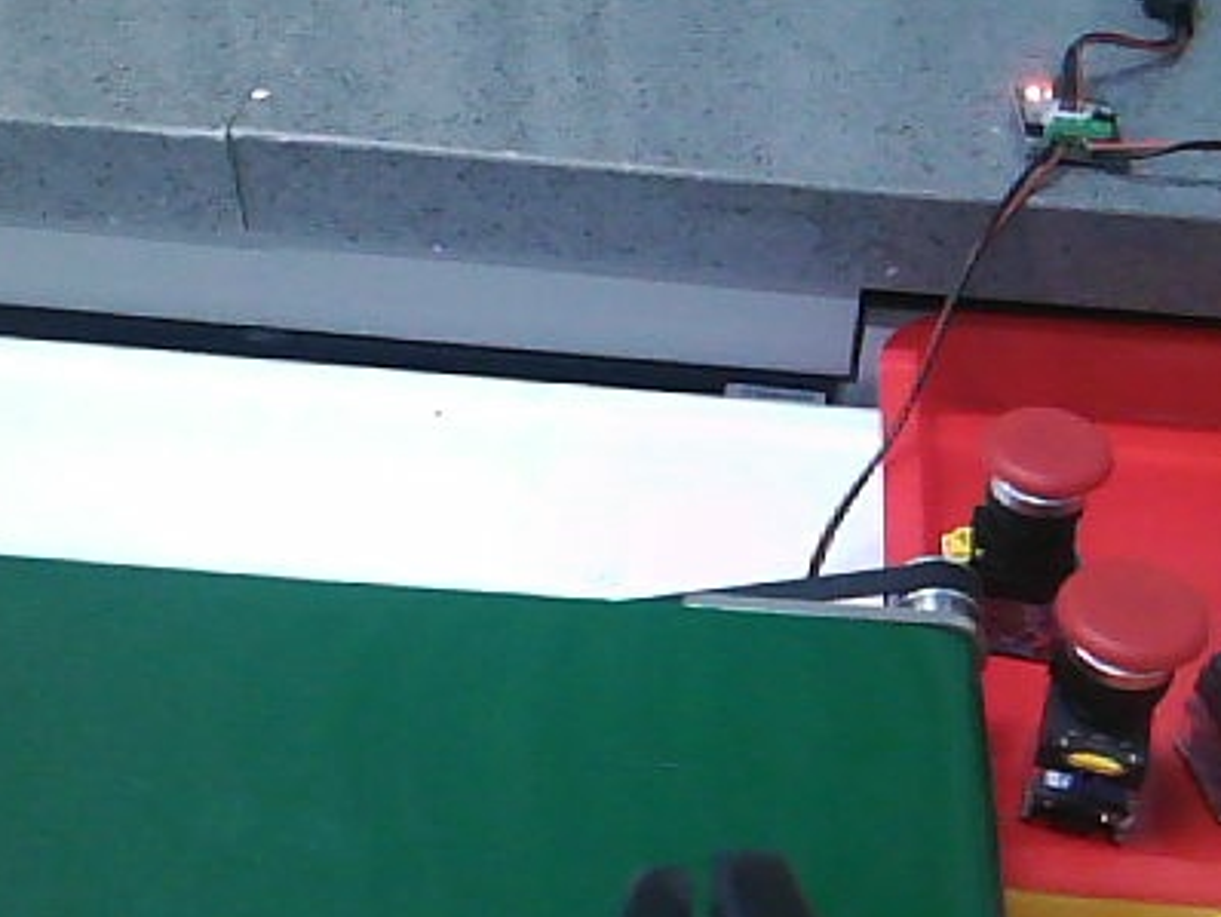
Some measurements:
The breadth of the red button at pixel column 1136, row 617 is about 36 millimeters.
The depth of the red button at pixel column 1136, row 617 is 382 millimeters.
